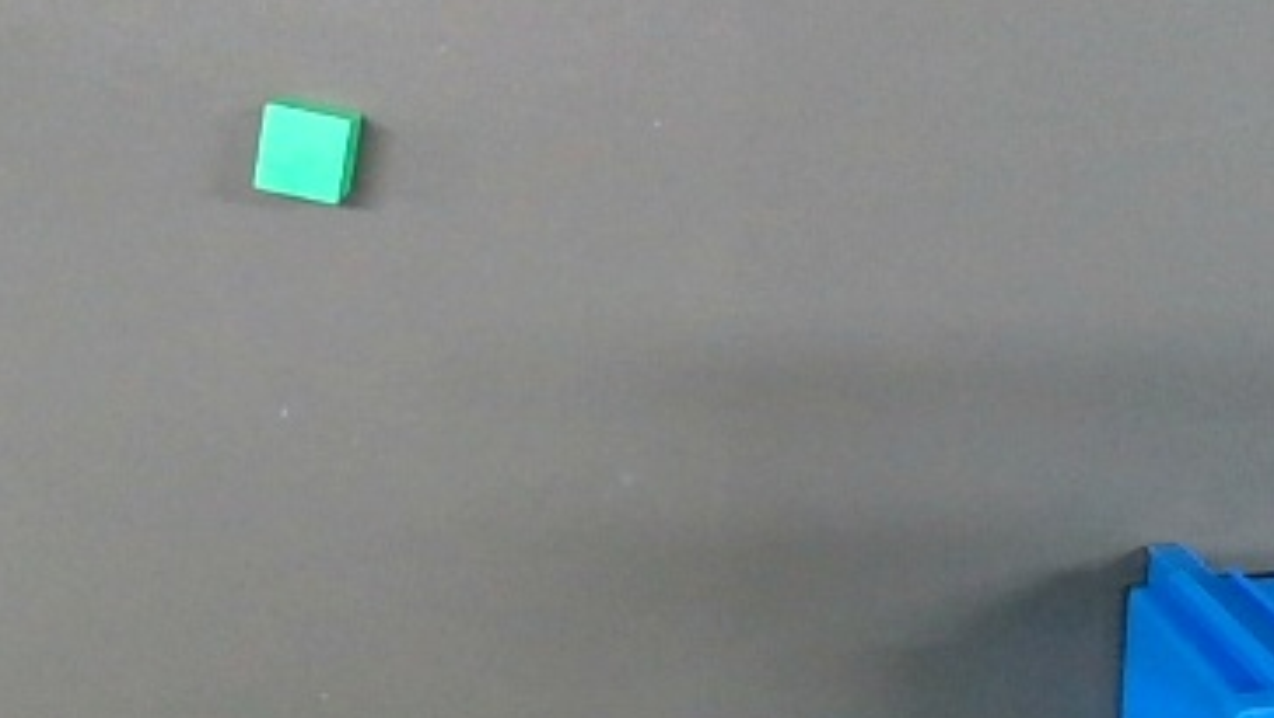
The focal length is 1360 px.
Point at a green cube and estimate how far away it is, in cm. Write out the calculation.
Location: (309, 145)
Opposite edges: (300, 199), (315, 105)
Apparent size = sqrt((315 - 300)^2 + (199 - 105)^2) = 95 px
Physical size ≈ 3.9 cm
Depth = focal length * physical size / apparent size = 1360 * 3.9 / 95 = 55.8 cm
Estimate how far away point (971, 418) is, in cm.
61.7
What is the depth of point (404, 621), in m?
0.647
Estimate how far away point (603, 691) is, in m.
0.657
